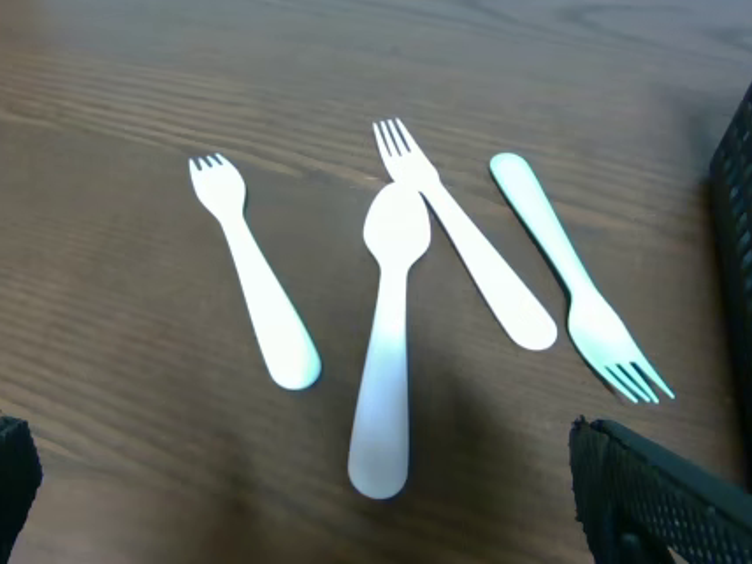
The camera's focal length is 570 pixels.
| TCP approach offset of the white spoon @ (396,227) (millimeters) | 194 |
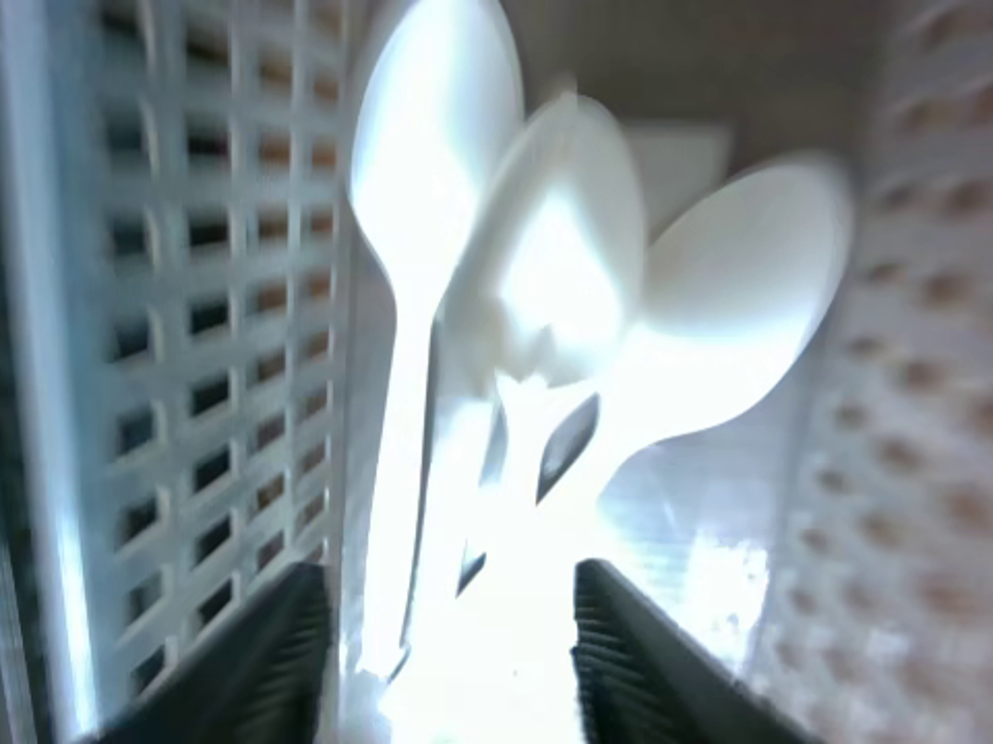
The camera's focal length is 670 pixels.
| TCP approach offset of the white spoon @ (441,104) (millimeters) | 75 |
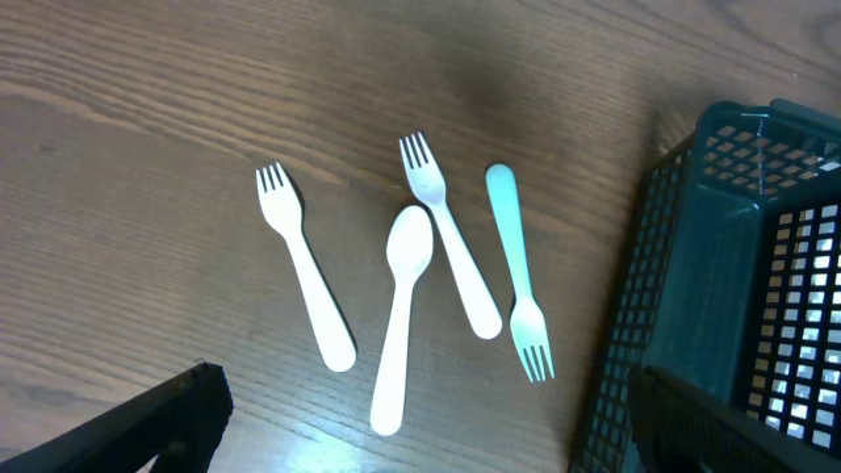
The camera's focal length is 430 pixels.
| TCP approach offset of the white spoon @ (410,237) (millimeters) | 209 |
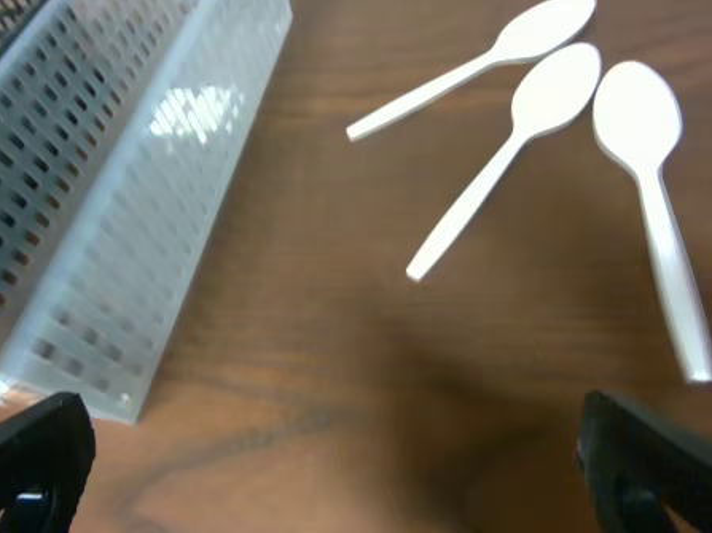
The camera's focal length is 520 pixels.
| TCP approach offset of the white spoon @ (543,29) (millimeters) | 277 |
